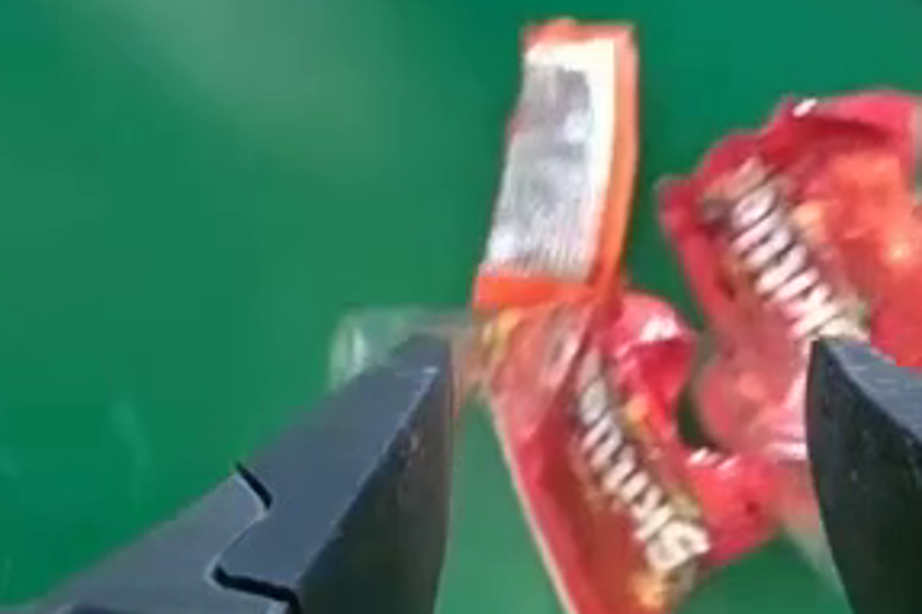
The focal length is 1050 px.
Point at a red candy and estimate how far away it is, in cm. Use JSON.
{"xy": [644, 512], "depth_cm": 24.3}
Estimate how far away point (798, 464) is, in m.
0.245
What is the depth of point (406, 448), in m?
0.083
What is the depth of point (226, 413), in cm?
30.4
